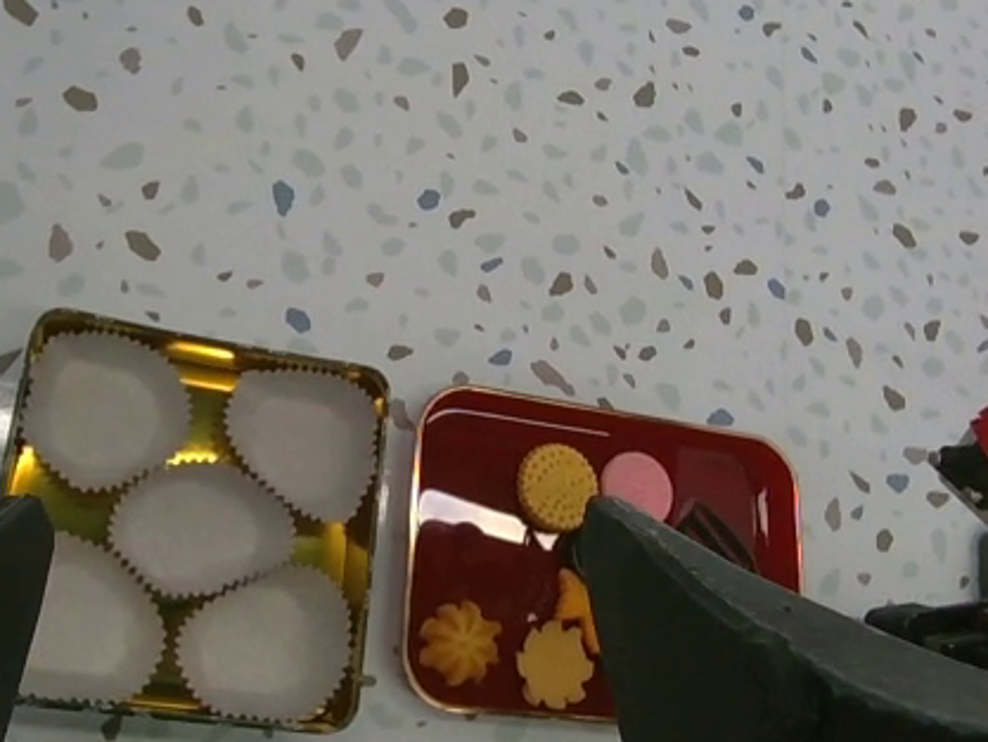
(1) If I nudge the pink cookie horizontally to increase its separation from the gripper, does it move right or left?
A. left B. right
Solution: B
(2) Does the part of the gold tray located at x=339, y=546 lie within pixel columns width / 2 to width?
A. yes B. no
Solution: B
